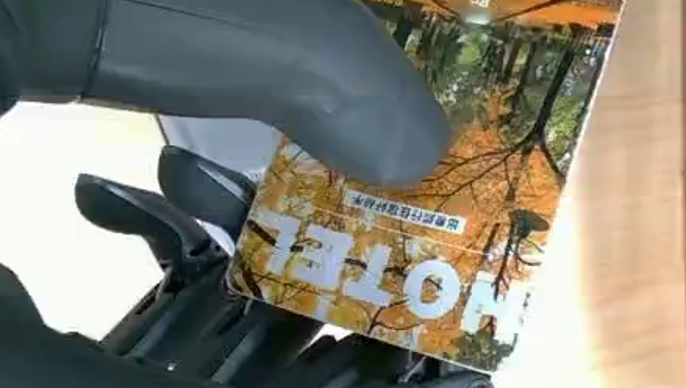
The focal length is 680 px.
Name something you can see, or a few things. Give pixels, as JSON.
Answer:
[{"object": "card", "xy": [494, 136]}]

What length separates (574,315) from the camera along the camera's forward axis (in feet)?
0.784

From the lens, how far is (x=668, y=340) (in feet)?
0.794

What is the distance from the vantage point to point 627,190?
225 millimetres

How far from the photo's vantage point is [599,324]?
0.787ft

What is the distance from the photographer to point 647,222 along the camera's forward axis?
229mm

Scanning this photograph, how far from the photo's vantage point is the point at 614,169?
223 mm

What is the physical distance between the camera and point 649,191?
226mm
